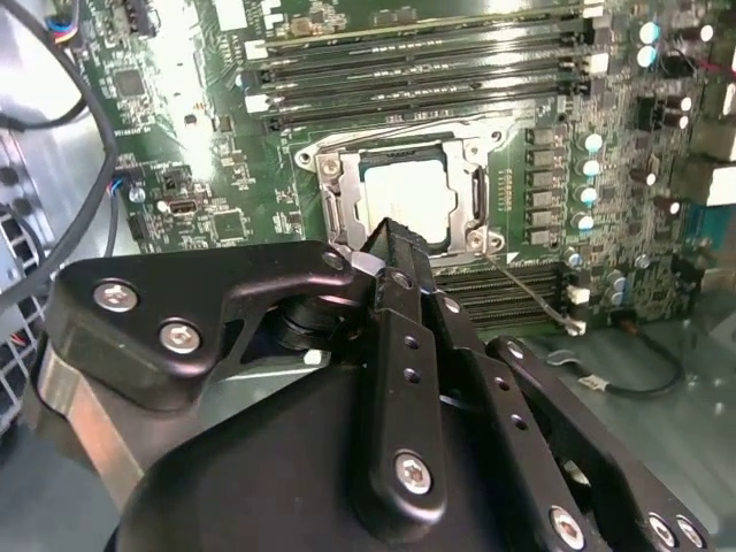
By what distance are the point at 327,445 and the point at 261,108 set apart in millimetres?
168

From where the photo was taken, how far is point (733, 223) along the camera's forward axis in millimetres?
229

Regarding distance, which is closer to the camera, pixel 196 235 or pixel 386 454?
pixel 386 454

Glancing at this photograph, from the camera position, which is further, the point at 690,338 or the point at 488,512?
the point at 690,338

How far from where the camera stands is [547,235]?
24.1 cm

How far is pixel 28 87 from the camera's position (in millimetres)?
224

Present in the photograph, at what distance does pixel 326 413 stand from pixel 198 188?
18.8 centimetres

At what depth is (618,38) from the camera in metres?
0.21

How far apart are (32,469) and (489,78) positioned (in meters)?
0.30

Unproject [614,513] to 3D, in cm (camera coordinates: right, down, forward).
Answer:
(4.8, 4.6, 8.6)

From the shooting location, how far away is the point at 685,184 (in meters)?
0.22

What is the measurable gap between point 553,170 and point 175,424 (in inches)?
8.61

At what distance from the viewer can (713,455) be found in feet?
0.61

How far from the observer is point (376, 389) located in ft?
0.26

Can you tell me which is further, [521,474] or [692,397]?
[692,397]

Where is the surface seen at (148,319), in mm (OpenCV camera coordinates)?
(-34, 7, 71)

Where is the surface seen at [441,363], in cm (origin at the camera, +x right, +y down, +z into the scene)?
(1.8, 2.3, 11.3)

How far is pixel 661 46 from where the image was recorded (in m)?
0.21

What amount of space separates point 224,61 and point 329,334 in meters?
0.16

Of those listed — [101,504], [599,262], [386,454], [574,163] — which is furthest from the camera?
[599,262]

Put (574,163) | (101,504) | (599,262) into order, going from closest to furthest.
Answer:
(101,504) → (574,163) → (599,262)

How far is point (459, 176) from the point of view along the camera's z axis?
22.6 cm

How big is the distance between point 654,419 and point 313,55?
230 mm
